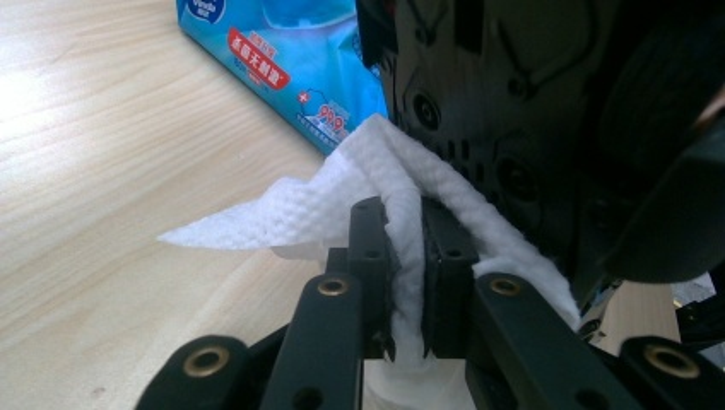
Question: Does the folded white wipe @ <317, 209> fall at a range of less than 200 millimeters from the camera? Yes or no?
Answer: yes

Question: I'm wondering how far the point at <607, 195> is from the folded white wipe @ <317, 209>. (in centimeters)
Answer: I'd say 7.9 centimeters.

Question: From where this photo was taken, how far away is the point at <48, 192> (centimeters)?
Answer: Somewhere near 16.3 centimeters.

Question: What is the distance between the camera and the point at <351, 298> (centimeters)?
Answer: Looks like 6.6 centimeters.

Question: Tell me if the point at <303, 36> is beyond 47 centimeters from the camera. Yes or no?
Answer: no

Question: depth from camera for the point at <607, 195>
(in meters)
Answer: About 0.056 meters from the camera.

